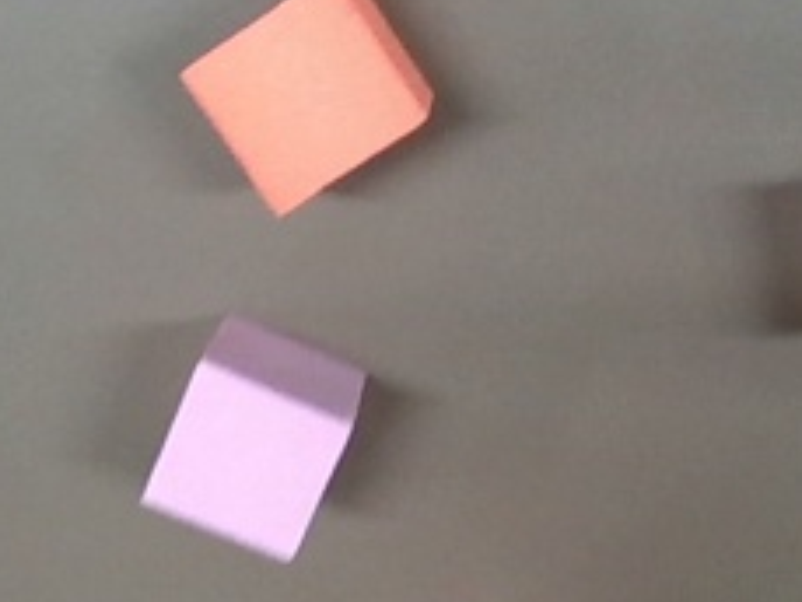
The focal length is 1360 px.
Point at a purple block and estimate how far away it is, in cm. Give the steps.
Pixel: (267, 418)
Opposite edges: (217, 535), (297, 341)
Size in pixels = √((297 − 217)² + (535 − 341)²) = 210 px
Actual size ≈ 8.1 cm
Depth = focal length × actual size / size in pixels = 1360 × 8.1 / 210 = 52.5 cm
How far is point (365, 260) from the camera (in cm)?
53.7
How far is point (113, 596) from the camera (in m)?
0.58
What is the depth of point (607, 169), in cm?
52.3
